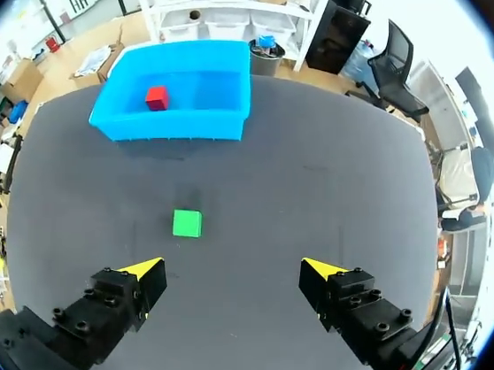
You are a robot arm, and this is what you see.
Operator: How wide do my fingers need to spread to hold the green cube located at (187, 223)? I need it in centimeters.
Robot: ~3.4 cm
